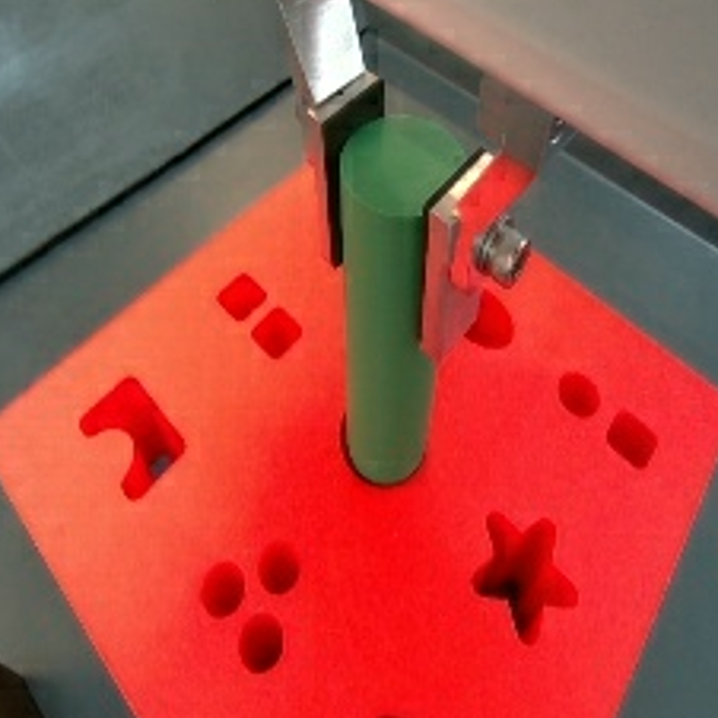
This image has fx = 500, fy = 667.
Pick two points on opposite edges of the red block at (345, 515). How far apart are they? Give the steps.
Actual size ≈ 24.9 cm
Edges: (28, 390), (645, 634)
Apparent size = √((645 − 28)² + (634 − 390)²) = 663 px
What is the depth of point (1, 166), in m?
0.296
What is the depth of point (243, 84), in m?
0.380
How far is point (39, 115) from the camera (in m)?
0.307
